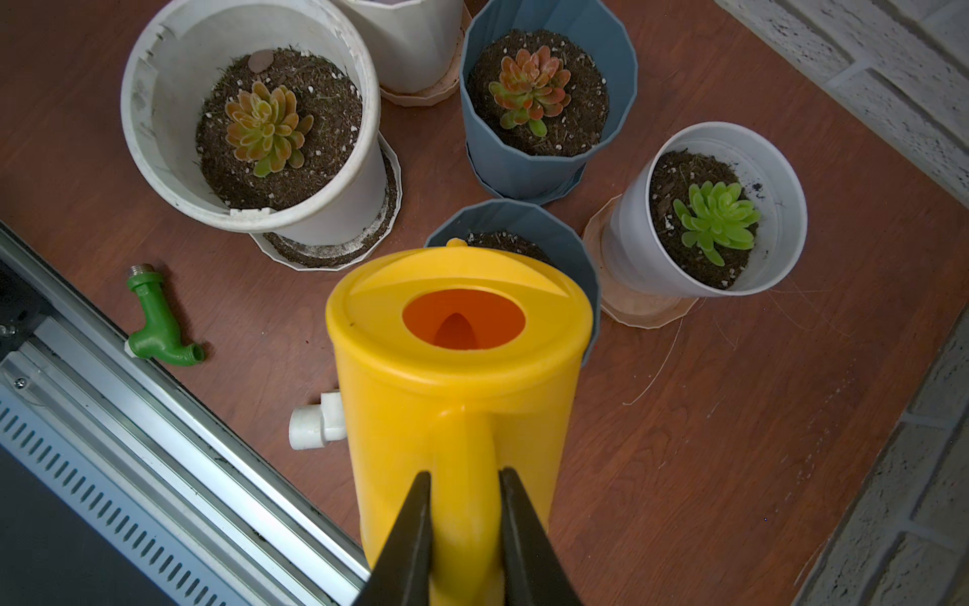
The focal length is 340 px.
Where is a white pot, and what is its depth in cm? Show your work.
Pixel: (641, 263)
Edges: (704, 122), (704, 296)
Apparent span = 296 - 122 = 174 px
True span ≈ 13.3 cm
Depth = focal length · true span / apparent span = 340 · 13.3 / 174 = 26.0 cm
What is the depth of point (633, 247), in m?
0.284
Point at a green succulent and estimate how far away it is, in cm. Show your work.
Pixel: (721, 221)
Edges: (694, 184), (733, 248)
Apparent span = √((733 - 694)² + (248 - 184)²) = 75 px
True span ≈ 5.7 cm
Depth = focal length · true span / apparent span = 340 · 5.7 / 75 = 25.8 cm
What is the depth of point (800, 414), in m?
0.374
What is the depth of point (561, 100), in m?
0.272
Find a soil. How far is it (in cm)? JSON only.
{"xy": [577, 127], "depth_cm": 29.0}
